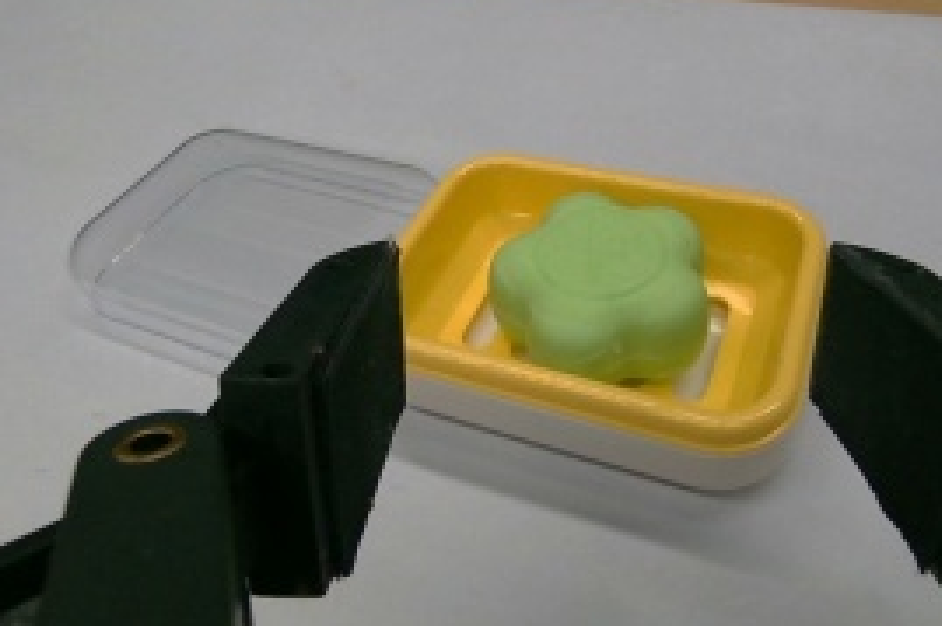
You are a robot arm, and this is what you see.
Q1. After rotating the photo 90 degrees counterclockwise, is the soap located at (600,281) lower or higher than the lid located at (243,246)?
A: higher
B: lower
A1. A: higher

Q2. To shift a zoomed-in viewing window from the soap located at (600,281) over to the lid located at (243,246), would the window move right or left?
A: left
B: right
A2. A: left

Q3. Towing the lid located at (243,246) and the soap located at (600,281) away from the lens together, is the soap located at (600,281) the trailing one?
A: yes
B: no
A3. A: yes

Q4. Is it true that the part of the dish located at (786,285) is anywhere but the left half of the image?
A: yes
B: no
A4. A: yes

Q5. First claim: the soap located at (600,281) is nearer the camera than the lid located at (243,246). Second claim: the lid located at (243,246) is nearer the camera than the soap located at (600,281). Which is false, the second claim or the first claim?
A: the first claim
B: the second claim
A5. B: the second claim

